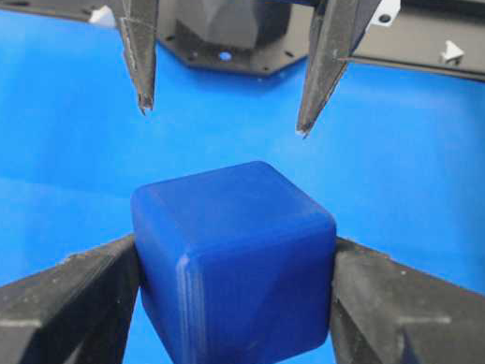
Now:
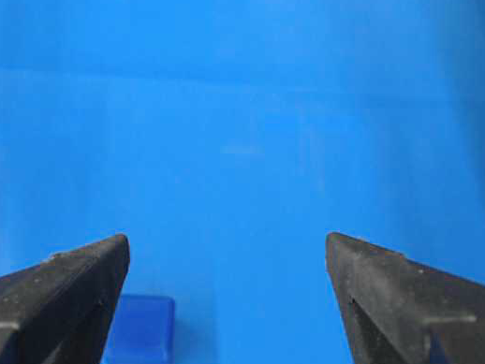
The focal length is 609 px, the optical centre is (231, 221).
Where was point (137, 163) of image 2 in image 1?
hidden
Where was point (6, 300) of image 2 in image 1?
on the gripper
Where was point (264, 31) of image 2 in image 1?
[275, 164]
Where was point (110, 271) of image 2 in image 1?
on the gripper
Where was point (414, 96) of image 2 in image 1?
[413, 237]
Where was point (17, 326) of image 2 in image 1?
on the gripper
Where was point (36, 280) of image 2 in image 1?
on the gripper
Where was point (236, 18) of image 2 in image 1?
[250, 150]
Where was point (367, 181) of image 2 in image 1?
hidden
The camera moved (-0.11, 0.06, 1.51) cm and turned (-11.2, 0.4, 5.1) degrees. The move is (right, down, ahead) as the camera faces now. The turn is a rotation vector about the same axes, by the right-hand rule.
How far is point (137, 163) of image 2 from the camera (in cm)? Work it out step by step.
Same point in image 1: hidden, so can't triangulate
Depth by eye ≈ 47.1 cm
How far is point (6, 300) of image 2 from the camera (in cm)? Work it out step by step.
Same point in image 1: it moves with the camera, so can't triangulate
Depth by eye ≈ 10.0 cm
